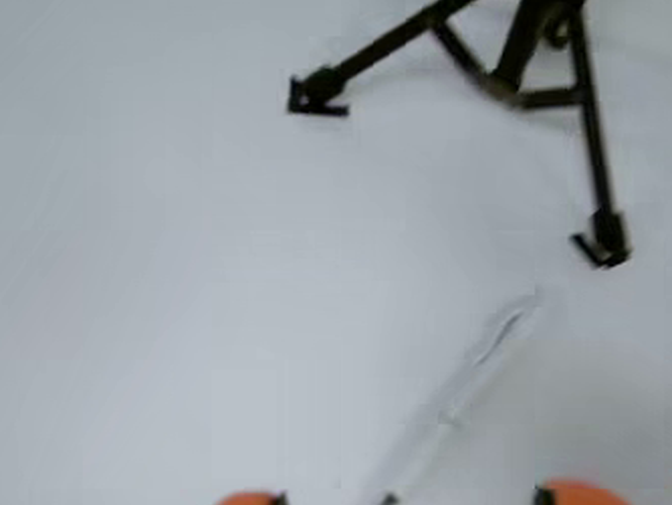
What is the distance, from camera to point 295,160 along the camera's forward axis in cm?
34.4

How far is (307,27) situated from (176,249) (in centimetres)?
17.1

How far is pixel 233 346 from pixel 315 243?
6.4cm

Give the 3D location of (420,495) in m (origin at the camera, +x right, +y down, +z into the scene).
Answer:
(0.031, 0.089, 0.242)

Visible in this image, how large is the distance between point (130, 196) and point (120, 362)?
0.280 feet

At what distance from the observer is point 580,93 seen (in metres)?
0.320

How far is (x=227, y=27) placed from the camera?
1.319 ft

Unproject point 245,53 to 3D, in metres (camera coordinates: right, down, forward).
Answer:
(-0.048, -0.106, 0.390)

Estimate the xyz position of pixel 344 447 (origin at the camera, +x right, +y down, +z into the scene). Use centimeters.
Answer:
(0.3, 7.3, 25.2)

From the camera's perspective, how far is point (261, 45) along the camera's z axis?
39.5cm

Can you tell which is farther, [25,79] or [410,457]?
[25,79]

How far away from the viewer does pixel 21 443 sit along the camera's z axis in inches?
9.60

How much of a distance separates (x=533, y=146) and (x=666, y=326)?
4.64 inches

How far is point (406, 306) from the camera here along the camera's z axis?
0.966 ft

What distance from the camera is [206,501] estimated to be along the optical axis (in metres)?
0.235

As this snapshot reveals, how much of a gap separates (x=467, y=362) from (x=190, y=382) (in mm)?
112

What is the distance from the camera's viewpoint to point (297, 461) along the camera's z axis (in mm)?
247

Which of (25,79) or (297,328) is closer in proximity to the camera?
(297,328)

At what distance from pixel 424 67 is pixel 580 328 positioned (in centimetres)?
17.8

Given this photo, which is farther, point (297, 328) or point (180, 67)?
point (180, 67)

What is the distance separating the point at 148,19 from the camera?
40.1 cm
